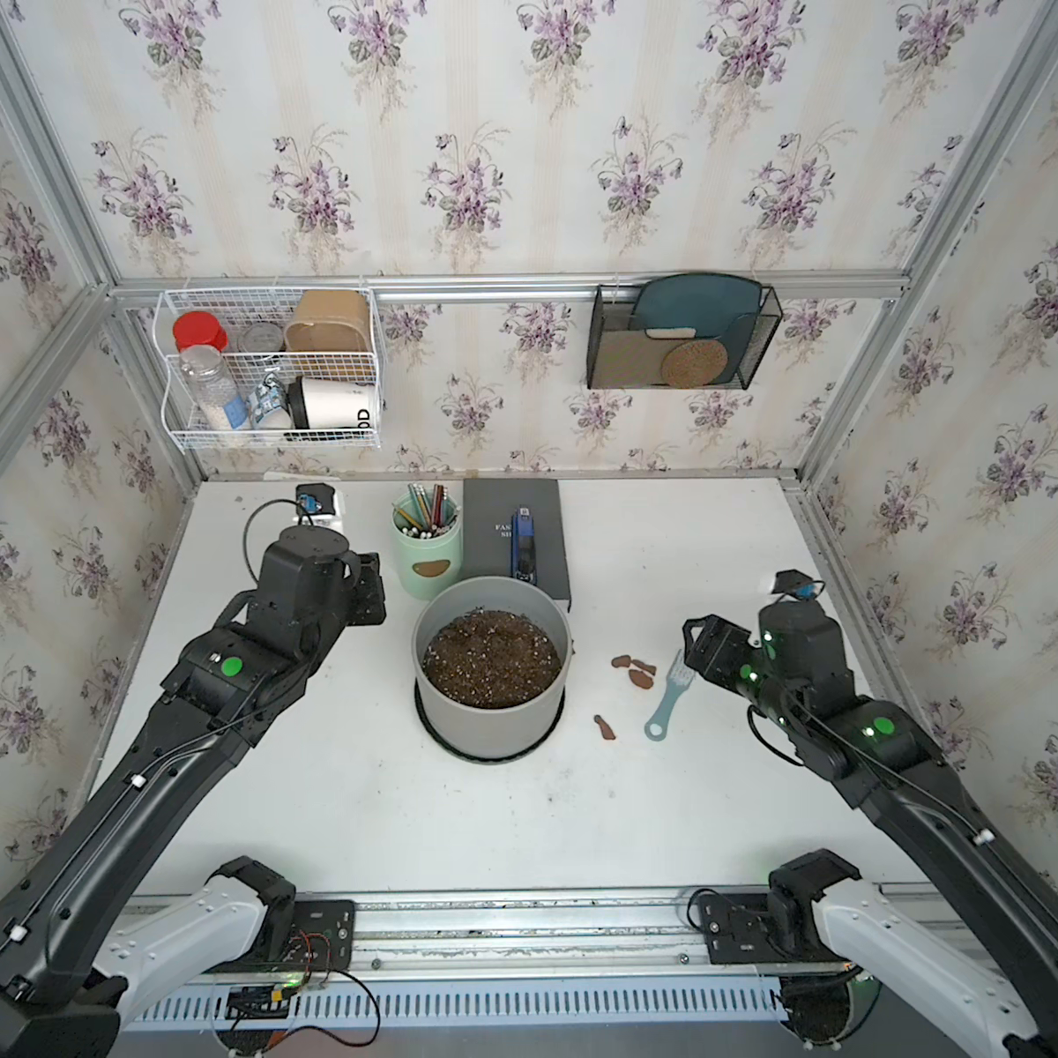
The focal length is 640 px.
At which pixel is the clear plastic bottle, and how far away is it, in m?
(211, 395), 0.922 m
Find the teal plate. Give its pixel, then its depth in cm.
(719, 307), 95.0 cm
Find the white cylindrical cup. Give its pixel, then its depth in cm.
(313, 405), 94.2 cm
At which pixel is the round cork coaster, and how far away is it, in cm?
(689, 365), 99.2 cm
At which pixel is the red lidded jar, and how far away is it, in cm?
(195, 328), 93.2 cm
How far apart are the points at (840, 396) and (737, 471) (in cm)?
22.3
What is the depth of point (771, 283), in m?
0.952
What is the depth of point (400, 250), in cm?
95.2
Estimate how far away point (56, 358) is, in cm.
82.0
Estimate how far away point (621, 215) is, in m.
0.917
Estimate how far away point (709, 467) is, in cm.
127.5
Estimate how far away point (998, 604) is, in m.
0.864
